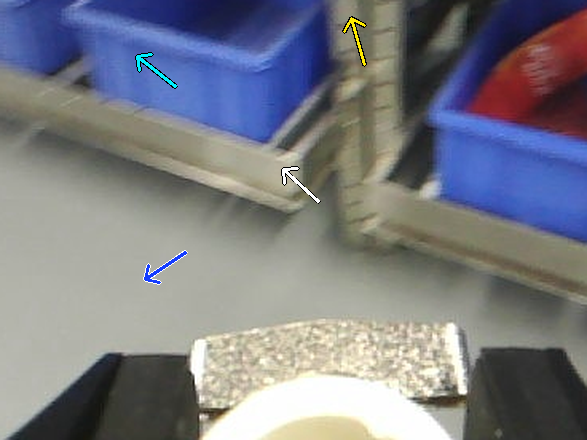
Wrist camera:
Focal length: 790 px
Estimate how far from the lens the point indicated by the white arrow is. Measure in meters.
About 1.30 m.

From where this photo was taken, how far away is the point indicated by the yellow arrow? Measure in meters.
About 1.11 m.

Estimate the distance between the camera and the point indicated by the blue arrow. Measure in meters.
About 1.39 m.

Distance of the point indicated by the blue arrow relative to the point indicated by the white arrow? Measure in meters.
About 0.32 m.

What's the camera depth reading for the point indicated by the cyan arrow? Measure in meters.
About 1.32 m.

